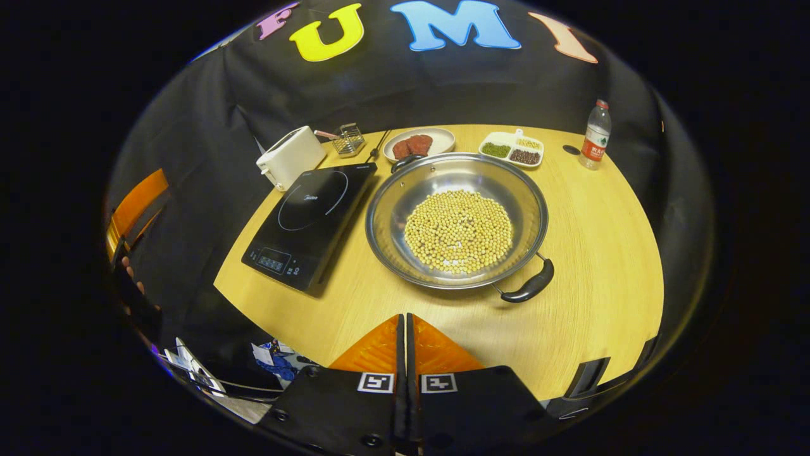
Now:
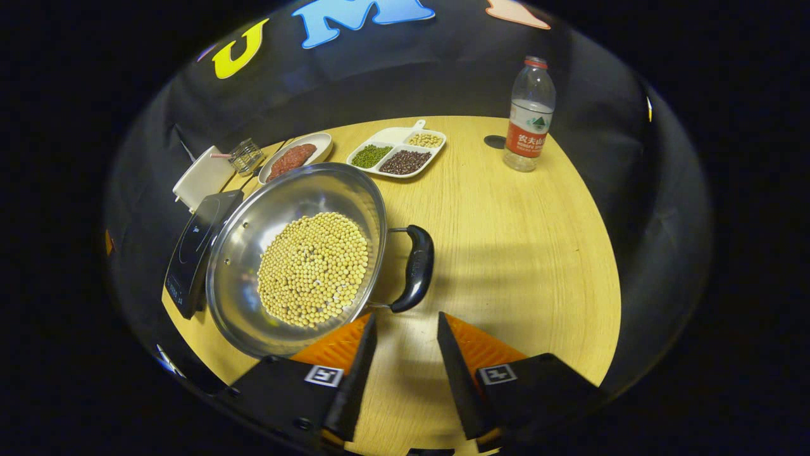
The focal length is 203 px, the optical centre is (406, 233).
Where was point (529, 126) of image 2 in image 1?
[598, 142]
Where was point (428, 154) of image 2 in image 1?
[537, 154]
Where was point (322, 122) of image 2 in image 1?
[423, 119]
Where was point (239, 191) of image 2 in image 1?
[370, 164]
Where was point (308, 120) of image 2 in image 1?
[408, 116]
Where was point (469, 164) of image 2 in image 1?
[561, 163]
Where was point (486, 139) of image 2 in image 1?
[563, 147]
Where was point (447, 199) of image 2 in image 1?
[559, 183]
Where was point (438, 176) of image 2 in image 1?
[545, 168]
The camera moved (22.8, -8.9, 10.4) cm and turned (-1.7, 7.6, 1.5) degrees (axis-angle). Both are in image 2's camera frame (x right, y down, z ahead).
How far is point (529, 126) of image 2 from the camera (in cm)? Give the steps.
In image 1: (598, 142)
Lens distortion: too large to triangulate
Estimated depth ≈ 20.8 cm
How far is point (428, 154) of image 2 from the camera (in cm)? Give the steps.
In image 1: (537, 154)
Lens distortion: too large to triangulate
Estimated depth ≈ 32.5 cm
